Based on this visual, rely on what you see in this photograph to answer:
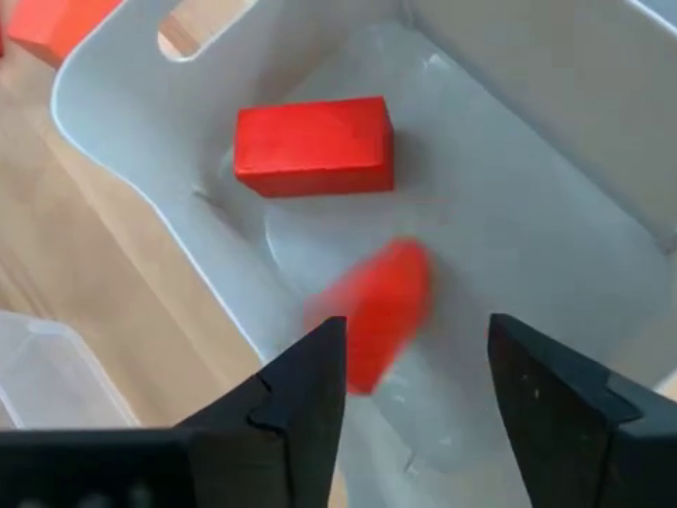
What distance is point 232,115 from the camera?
0.213m

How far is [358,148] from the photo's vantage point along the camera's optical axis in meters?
0.173

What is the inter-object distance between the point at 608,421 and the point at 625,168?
12.8cm

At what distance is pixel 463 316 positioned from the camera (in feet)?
0.593

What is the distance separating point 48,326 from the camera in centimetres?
22.9

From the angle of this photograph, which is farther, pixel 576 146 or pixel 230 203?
pixel 230 203

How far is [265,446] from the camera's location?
0.054m

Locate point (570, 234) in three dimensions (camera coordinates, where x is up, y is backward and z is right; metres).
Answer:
(0.008, -0.173, 0.092)

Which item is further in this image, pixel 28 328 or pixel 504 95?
pixel 28 328

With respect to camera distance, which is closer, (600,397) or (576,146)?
(600,397)

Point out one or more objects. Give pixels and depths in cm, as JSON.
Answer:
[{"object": "red block", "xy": [371, 328], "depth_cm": 16.6}]

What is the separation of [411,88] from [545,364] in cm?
16.2

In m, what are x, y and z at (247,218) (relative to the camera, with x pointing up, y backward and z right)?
(0.017, -0.218, -0.042)

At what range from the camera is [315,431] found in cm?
7.4

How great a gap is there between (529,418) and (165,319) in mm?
181

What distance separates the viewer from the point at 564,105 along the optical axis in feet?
0.521

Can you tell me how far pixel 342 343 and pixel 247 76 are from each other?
5.87 inches

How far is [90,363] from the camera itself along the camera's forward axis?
226 mm
